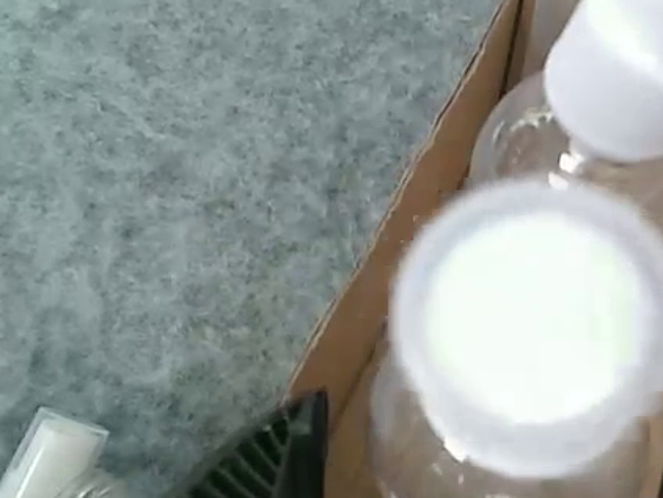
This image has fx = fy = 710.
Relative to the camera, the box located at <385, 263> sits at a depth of 173 mm.
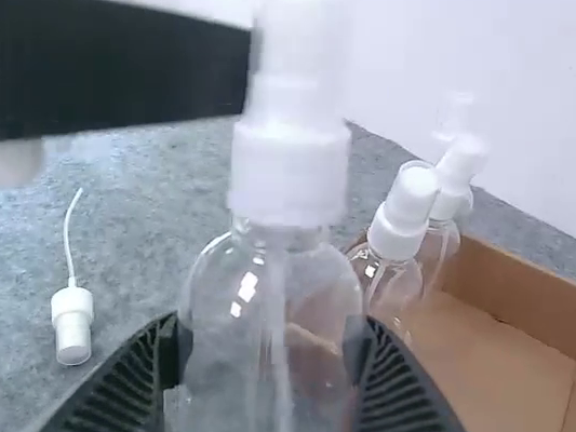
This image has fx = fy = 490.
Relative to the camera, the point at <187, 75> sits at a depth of 86 mm.
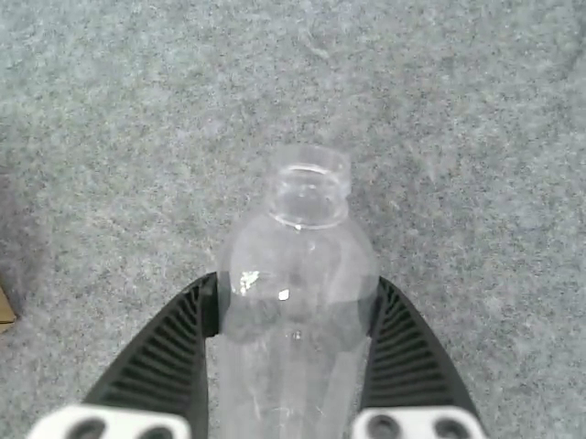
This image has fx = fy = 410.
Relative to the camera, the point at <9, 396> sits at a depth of 212 mm.
